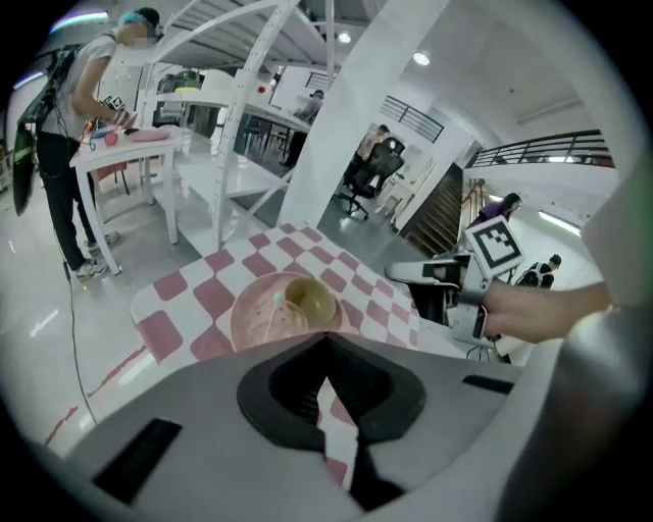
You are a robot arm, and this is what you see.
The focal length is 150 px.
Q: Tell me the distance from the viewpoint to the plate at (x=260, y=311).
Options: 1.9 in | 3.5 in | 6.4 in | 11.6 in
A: 11.6 in
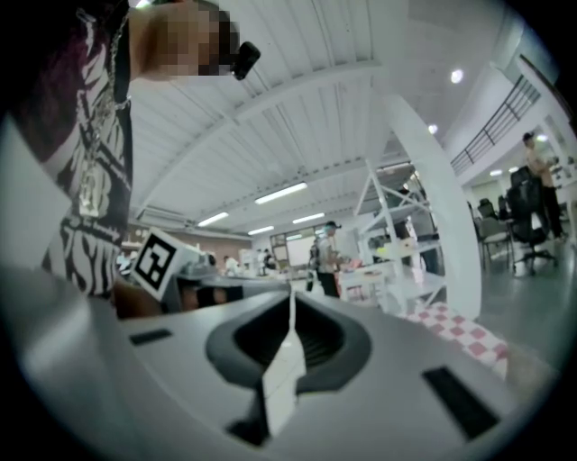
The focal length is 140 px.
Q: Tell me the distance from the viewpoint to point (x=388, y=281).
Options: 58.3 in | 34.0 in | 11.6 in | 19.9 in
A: 58.3 in
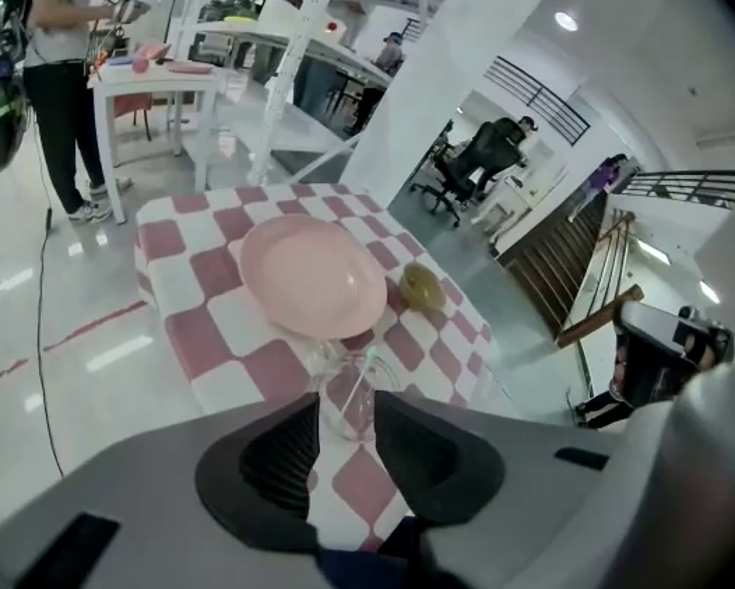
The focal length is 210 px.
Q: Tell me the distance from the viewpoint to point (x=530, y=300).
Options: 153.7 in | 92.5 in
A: 92.5 in
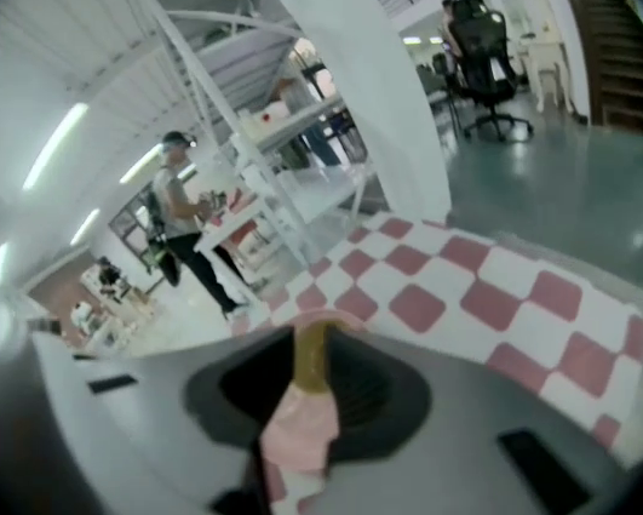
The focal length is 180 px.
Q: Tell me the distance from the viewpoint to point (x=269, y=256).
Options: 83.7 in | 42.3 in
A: 83.7 in
